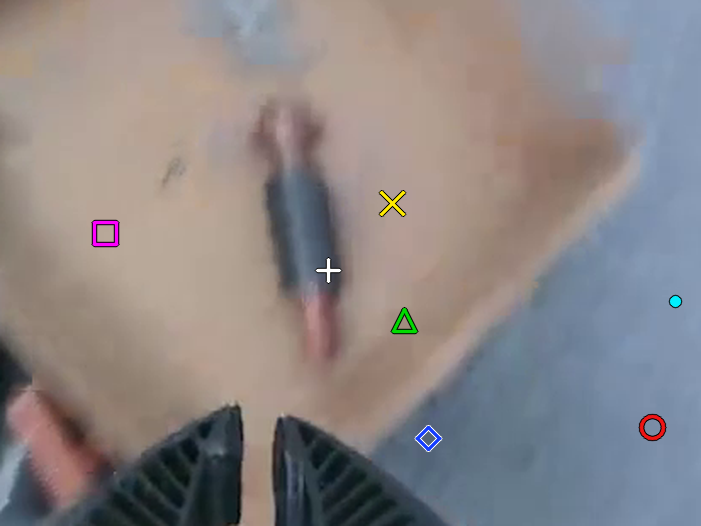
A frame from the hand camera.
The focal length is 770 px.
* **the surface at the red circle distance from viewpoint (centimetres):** 27
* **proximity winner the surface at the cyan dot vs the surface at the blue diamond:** surface at the blue diamond
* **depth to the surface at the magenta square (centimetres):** 21
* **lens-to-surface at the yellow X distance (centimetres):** 24
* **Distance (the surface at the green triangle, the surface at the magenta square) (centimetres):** 9
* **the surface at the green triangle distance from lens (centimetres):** 23
